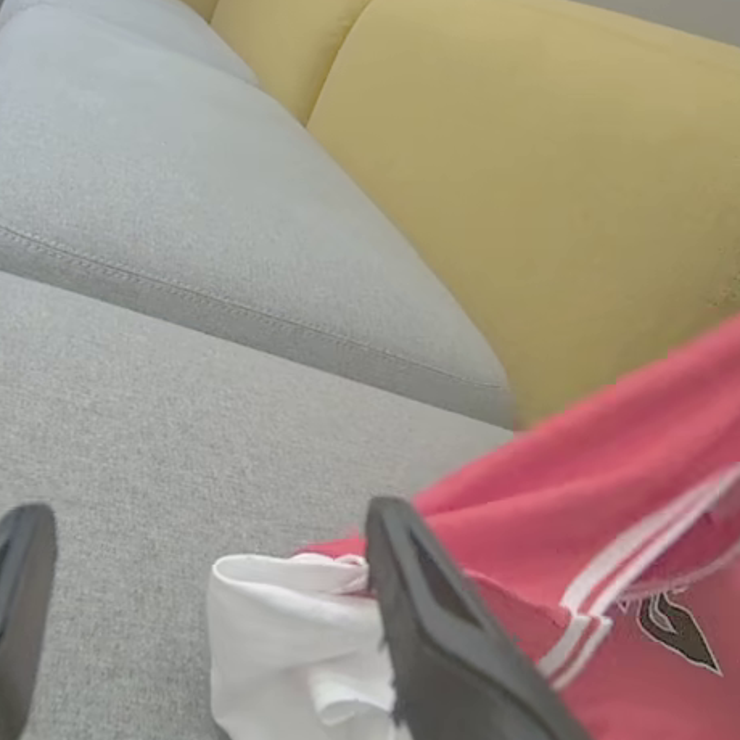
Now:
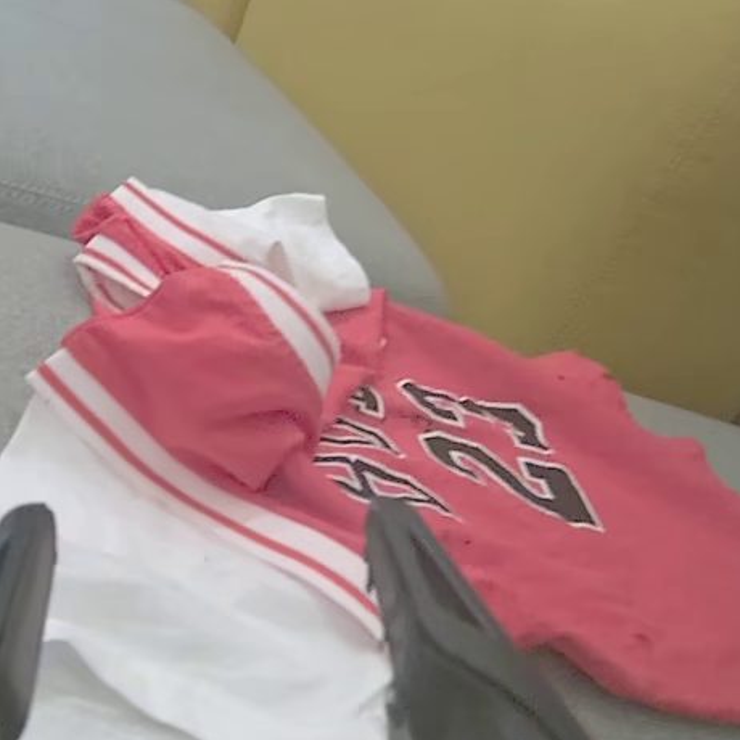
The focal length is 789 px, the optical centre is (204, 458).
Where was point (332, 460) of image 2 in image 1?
hidden
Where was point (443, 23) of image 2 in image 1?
[514, 124]
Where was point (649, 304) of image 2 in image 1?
hidden
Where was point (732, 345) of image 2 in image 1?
out of view
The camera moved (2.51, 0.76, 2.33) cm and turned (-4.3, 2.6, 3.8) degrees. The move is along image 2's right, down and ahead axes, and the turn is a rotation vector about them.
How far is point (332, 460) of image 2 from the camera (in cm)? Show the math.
Same point in image 1: hidden, so can't triangulate
Depth ≈ 30.0 cm
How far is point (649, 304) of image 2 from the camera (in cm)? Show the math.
Same point in image 1: hidden, so can't triangulate
Depth ≈ 67.2 cm
